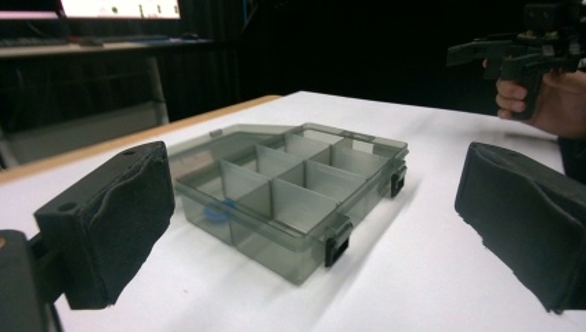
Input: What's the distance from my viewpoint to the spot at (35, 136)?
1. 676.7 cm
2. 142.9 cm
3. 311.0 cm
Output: 2
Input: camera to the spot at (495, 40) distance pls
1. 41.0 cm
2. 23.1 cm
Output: 1
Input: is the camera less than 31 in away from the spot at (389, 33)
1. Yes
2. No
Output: 2
